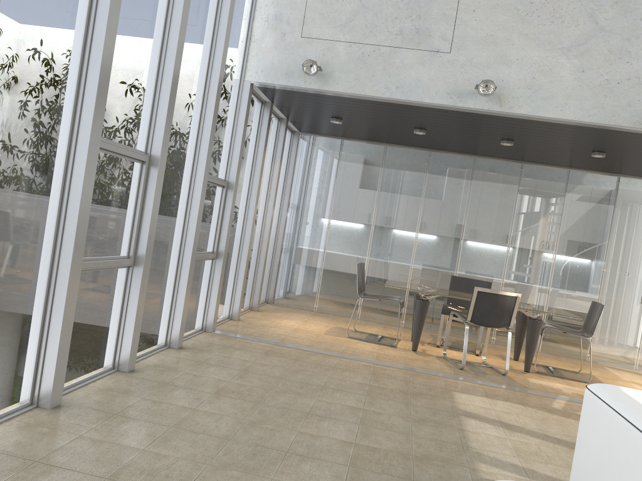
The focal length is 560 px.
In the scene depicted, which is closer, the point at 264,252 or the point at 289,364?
the point at 289,364

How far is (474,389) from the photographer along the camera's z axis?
17.2ft

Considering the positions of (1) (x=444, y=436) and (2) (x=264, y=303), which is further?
(2) (x=264, y=303)

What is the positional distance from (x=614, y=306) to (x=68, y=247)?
7.39 metres

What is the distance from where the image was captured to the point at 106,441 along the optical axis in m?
2.91

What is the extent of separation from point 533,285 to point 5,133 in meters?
7.20

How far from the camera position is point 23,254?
2.95 meters

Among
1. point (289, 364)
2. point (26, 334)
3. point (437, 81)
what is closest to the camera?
point (26, 334)

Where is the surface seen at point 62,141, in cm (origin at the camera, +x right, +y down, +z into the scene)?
(-145, -56, 311)

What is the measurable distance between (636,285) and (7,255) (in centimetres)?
791

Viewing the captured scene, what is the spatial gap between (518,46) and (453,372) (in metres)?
3.37

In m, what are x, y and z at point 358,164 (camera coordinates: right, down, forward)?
(0.58, -1.16, 8.45)

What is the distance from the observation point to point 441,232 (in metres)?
8.27

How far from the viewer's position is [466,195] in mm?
8242

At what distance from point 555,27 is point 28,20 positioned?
4.70 metres

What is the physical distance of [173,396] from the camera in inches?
148

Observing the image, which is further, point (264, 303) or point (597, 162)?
point (264, 303)

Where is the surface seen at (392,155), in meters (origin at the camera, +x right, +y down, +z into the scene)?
(1.08, -1.28, 8.40)

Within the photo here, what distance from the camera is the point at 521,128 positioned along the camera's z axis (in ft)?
19.9

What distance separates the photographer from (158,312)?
4.77 m

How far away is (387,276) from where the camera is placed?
8.38 m

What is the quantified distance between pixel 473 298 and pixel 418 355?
984 millimetres

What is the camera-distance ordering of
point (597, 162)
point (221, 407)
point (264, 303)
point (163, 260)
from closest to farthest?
1. point (221, 407)
2. point (163, 260)
3. point (597, 162)
4. point (264, 303)
